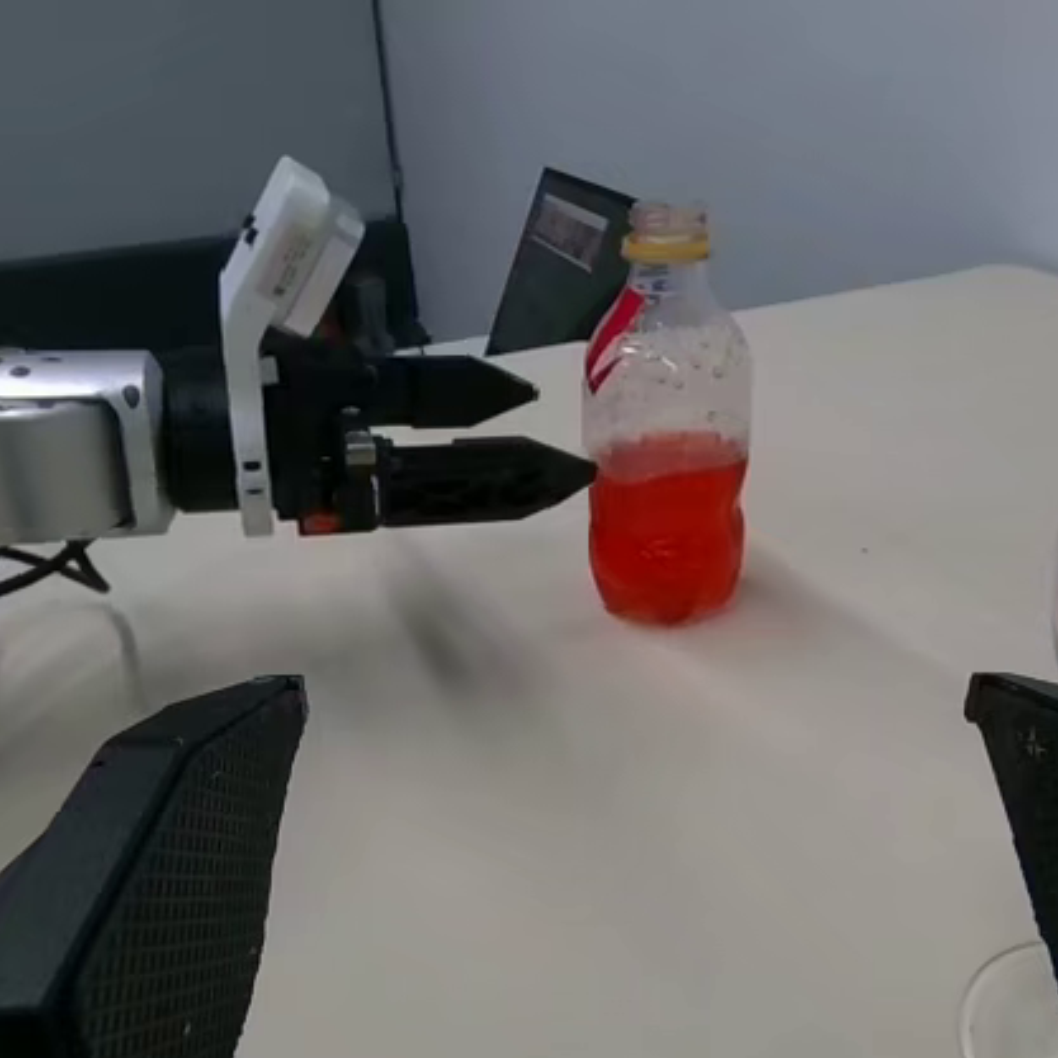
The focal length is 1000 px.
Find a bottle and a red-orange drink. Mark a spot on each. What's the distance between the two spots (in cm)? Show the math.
Bottle: pixel (668, 356), depth ≈ 37.0 cm
Red-orange drink: pixel (668, 526), depth ≈ 39.5 cm
Difference in the image plane ≈ 6.1 cm
Depth difference = 39.5 - 37.0 = 2.5 cm
Straight-line distance = √(difference in the image plane² + depth difference²) = √(6.1² + 2.5²) = 6.6 cm
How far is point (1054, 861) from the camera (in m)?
0.09
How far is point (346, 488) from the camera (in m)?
0.34
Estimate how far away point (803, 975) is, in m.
0.27
